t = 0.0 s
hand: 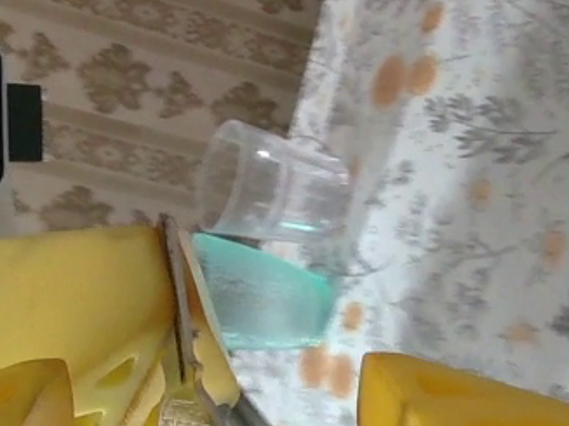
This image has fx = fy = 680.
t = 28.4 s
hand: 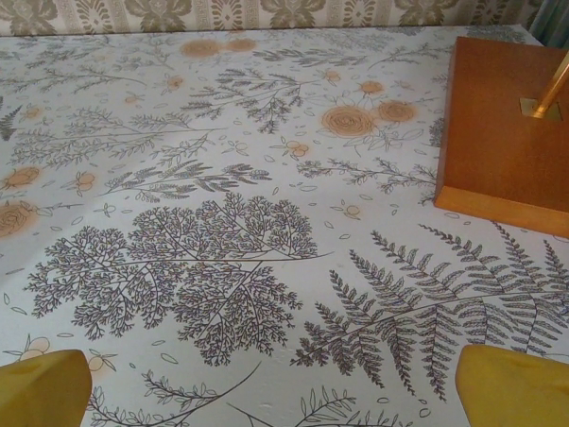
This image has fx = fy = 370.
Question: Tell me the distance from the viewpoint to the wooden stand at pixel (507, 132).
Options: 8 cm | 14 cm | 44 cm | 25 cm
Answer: 25 cm

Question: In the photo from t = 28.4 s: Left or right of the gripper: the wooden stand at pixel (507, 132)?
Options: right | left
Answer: right

